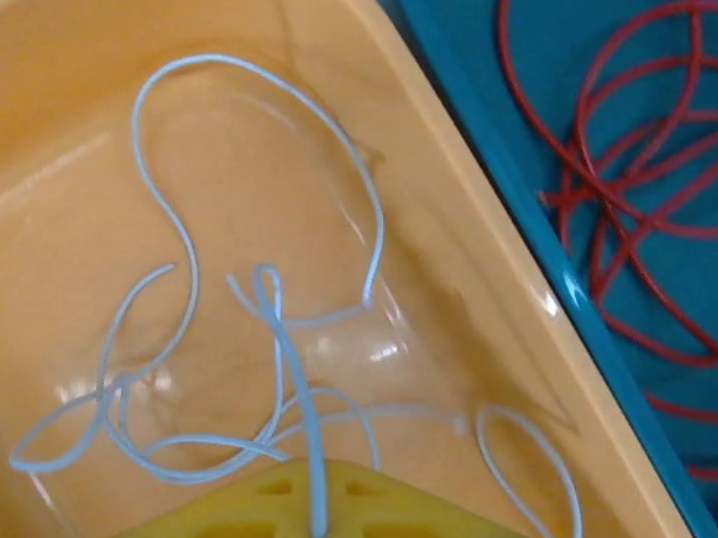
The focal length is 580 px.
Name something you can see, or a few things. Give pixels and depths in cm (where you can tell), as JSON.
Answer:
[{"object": "white cable", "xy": [296, 361]}, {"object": "yellow tray", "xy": [32, 54], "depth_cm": 12.9}]

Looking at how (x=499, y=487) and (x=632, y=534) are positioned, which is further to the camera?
(x=499, y=487)

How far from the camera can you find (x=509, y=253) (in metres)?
0.13

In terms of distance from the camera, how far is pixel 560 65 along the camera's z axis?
205 mm

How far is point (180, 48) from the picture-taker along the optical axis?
6.20 inches

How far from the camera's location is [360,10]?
127mm

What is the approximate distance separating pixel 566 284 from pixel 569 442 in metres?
0.05

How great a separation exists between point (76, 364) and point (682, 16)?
0.776 ft

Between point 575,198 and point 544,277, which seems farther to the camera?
point 575,198

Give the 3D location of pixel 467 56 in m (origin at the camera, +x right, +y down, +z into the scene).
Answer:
(0.036, -0.072, 0.198)

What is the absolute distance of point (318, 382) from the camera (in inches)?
7.26

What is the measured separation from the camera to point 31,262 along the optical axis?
0.17m

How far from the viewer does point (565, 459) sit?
0.531 feet

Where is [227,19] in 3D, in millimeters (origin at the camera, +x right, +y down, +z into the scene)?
(-34, -65, 148)

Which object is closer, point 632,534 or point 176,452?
point 632,534

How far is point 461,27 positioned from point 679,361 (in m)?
0.14

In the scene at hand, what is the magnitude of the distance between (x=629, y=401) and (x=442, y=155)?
7.1 cm

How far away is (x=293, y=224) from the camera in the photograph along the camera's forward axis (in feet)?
0.60
